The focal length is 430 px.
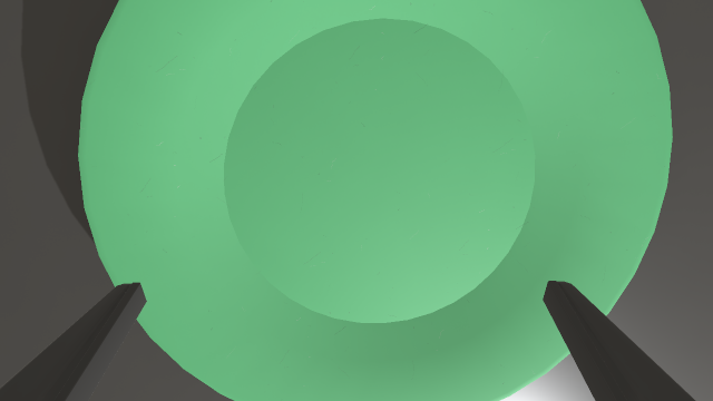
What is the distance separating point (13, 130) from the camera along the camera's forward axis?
197 mm

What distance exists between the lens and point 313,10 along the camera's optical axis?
0.185 m

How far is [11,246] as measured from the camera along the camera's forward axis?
0.698 feet

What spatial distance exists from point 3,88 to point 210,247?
4.49 inches

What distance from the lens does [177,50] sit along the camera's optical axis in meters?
0.179

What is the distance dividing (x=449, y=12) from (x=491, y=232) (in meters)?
0.109

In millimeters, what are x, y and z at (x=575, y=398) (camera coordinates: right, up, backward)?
(135, -122, -264)

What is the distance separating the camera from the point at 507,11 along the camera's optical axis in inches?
7.40

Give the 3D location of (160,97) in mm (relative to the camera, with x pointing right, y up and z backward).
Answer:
(-84, 44, -185)

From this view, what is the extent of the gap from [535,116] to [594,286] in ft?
0.307

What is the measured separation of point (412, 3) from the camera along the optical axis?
0.616ft

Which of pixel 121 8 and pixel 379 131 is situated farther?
pixel 379 131

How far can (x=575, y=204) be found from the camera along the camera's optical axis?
0.216 metres

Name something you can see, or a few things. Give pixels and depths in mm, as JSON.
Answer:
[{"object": "plate", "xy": [372, 185], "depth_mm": 212}]

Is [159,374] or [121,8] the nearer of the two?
[121,8]

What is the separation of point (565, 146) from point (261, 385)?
0.642ft

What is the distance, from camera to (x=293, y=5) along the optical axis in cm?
18.3
